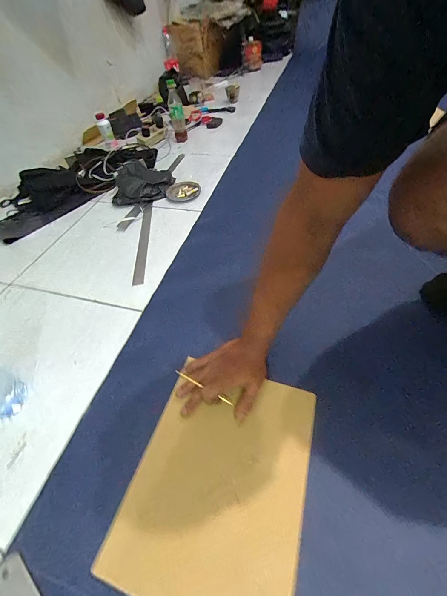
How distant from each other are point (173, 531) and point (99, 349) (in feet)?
1.102

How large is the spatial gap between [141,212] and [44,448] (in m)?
0.654

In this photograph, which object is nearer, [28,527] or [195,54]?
[28,527]

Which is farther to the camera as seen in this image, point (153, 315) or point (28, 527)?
point (153, 315)

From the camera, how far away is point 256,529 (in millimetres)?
331

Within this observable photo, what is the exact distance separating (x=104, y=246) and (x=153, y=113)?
105.8cm

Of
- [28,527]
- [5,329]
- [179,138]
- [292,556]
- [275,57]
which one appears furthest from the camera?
[275,57]

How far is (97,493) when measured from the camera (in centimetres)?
36.8

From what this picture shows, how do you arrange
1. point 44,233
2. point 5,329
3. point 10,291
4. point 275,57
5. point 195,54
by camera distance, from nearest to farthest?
1. point 5,329
2. point 10,291
3. point 44,233
4. point 195,54
5. point 275,57

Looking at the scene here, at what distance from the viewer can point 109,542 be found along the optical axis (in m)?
0.328

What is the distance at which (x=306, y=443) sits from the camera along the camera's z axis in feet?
1.265

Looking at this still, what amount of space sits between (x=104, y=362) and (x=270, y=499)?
36.7cm

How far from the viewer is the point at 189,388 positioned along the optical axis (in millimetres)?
442

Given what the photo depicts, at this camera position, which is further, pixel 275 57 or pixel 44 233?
pixel 275 57

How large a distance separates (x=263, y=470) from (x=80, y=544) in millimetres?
258

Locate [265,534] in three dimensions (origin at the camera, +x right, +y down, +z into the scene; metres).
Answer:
(0.054, 0.304, 0.328)

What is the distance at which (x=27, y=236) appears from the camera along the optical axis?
768 millimetres

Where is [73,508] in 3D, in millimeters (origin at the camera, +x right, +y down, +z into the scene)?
(-210, 293, 356)

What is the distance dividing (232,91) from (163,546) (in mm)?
1854

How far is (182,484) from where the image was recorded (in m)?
0.358

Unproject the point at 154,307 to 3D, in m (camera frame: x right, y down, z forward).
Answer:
(-0.153, 0.020, 0.565)

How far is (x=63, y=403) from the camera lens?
458mm

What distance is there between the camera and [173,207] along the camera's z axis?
822 mm
